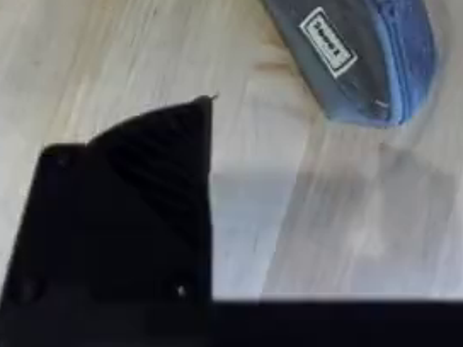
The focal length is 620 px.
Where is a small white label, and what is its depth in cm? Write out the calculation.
Location: (317, 29)
Endpoints: (308, 15), (346, 68)
Size in the image = sqrt((346 - 308)**2 + (68 - 15)**2) = 65 px
Actual size ~ 3.5 cm
Distance from the camera = focal length * actual size / size in the image = 620 * 3.5 / 65 = 33.4 cm
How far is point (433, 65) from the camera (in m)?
0.36
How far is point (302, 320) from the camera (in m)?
0.09
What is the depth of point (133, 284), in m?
0.11
